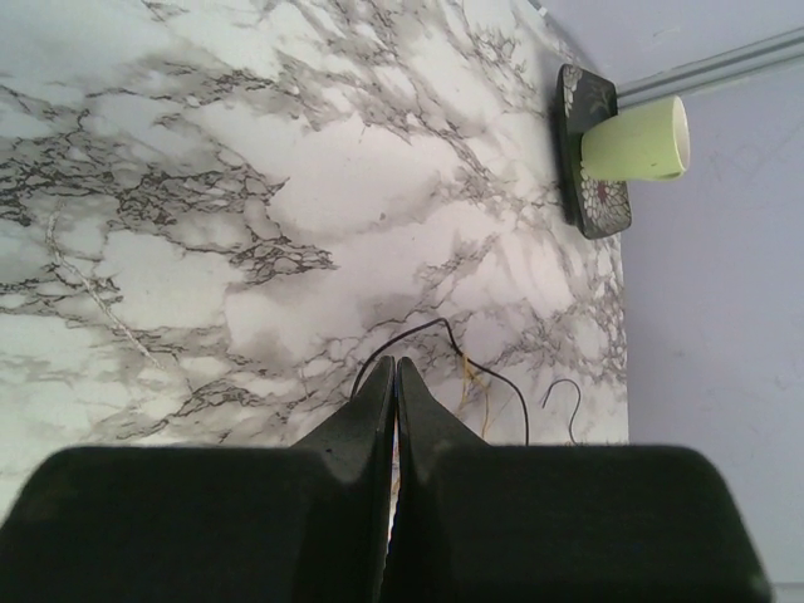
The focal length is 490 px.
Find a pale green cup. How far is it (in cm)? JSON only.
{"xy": [643, 143], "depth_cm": 53.6}
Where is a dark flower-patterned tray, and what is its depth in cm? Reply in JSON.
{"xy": [596, 204], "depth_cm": 62.2}
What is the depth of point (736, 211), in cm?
70.2
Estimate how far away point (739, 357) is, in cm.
69.3
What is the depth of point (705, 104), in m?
0.734
